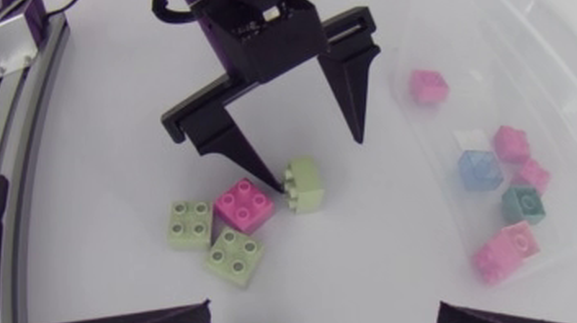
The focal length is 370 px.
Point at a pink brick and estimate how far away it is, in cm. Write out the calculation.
Location: (242, 206)
Endpoints: (228, 191), (262, 225)
Apparent size = √((262 - 228)² + (225 - 191)²) = 48 px
Actual size ≈ 3.5 cm
Distance from the camera = focal length × actual size / apparent size = 370 × 3.5 / 48 = 27.0 cm
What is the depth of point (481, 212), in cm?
26.9
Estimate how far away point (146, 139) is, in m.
0.301
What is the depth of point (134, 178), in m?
0.281
